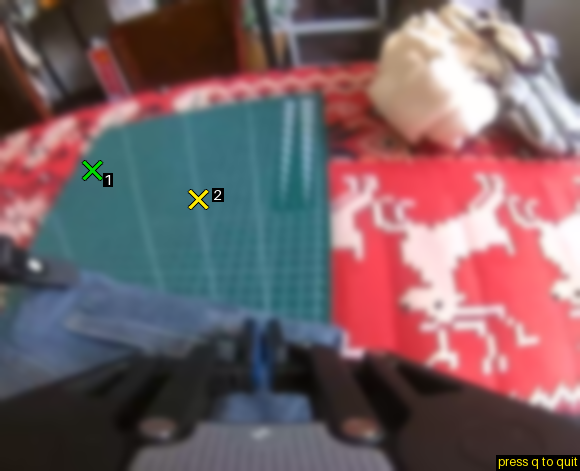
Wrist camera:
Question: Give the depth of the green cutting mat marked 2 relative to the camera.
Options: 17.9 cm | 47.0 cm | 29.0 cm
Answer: 29.0 cm

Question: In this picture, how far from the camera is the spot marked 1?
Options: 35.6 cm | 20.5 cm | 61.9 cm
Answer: 35.6 cm

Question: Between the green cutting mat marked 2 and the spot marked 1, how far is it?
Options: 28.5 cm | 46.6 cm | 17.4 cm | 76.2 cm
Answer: 17.4 cm

